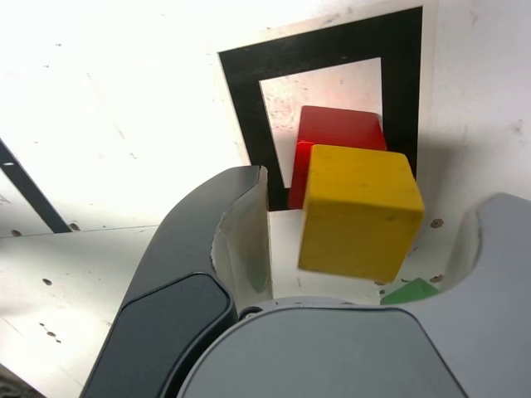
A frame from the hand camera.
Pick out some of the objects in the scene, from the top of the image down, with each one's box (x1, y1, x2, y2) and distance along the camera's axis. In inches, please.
1. red cube: [288, 106, 387, 209], 6.2 in
2. yellow cube: [299, 145, 424, 282], 4.5 in
3. green block: [380, 278, 439, 305], 9.7 in

